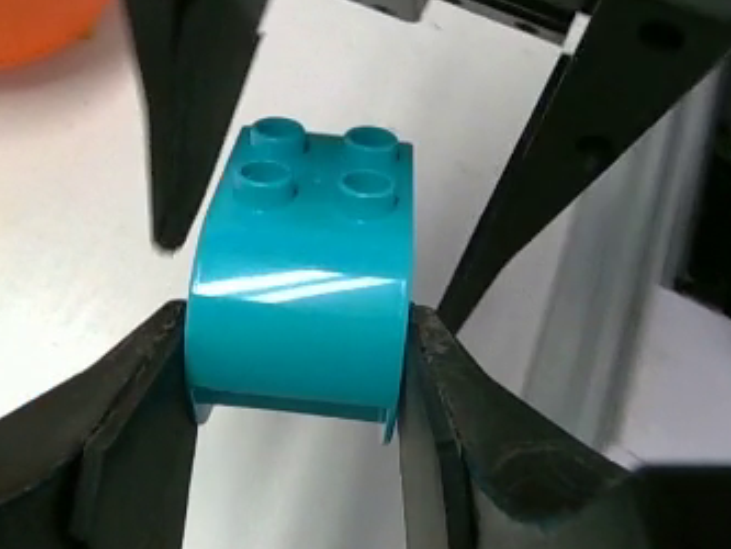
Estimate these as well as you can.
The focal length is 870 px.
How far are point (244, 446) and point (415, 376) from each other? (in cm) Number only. 26.1
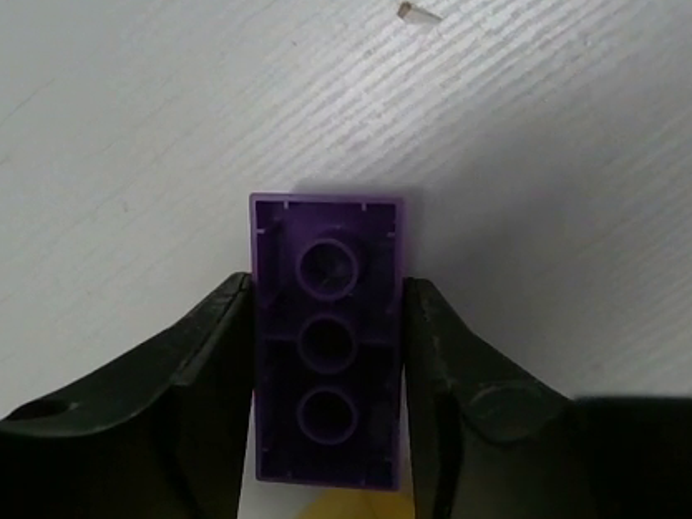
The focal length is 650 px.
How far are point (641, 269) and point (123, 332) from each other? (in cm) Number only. 12.7
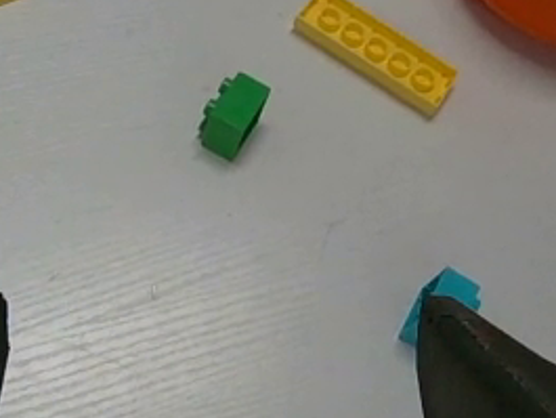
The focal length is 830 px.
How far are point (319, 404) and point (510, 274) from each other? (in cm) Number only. 13.2
